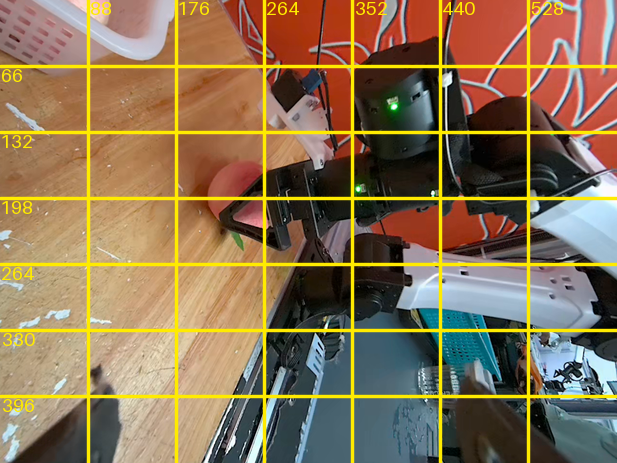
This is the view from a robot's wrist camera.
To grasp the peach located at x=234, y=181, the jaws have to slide left.
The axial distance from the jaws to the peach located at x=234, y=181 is 10.2 in.
